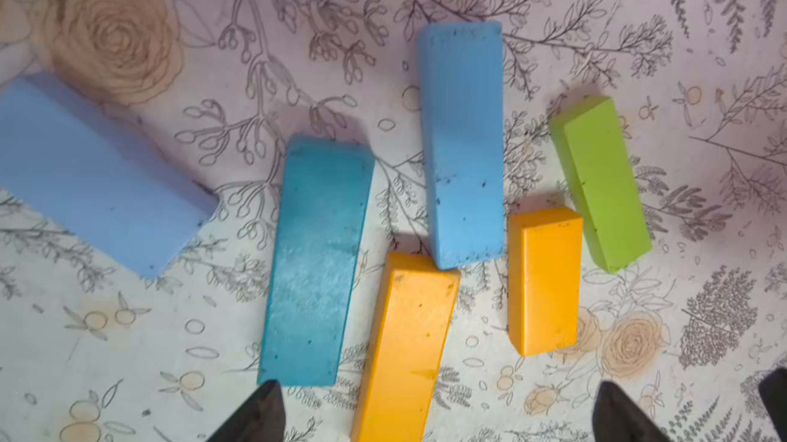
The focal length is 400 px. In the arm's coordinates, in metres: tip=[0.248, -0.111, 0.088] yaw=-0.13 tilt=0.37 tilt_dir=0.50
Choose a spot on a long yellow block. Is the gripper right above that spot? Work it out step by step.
Long yellow block: pixel (419, 290)
Spot straight below the gripper: (391, 262)
Error right in the image ≈ 0.010 m
Error up in the image ≈ -0.012 m
Image right, in the arm's axes = (cos(yaw), sin(yaw)) = (cos(-0.13), sin(-0.13)) = (0.992, -0.130)
Image up, in the arm's axes = (-sin(yaw), cos(yaw)) = (0.130, 0.992)
Move = error right × image right + error up × image up = 0.010 × (0.992, -0.130) + (-0.012) × (0.130, 0.992) = (0.008, -0.013) m
Goal = tip + move = (0.248, -0.111) + (0.008, -0.013) = (0.256, -0.124) m
Distance to move = √(0.008² + (-0.013)²) = 0.015 m
Lined up (within 0.02 m)? 0.015 < 0.02, so yes
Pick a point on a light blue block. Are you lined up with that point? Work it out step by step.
Light blue block: pixel (459, 49)
Spot straight below the gripper: (391, 262)
Error right in the image ≈ 0.025 m
Error up in the image ≈ 0.074 m
Image right, in the arm's axes = (cos(yaw), sin(yaw)) = (cos(-0.13), sin(-0.13)) = (0.992, -0.130)
Image up, in the arm's axes = (-sin(yaw), cos(yaw)) = (0.130, 0.992)
Move = error right × image right + error up × image up = 0.025 × (0.992, -0.130) + 0.074 × (0.130, 0.992) = (0.034, 0.070) m
Goal = tip + move = (0.248, -0.111) + (0.034, 0.070) = (0.282, -0.041) m
Distance to move = √(0.034² + 0.070²) = 0.078 m
Lined up (within 0.02 m)? 0.078 ≥ 0.02, so no
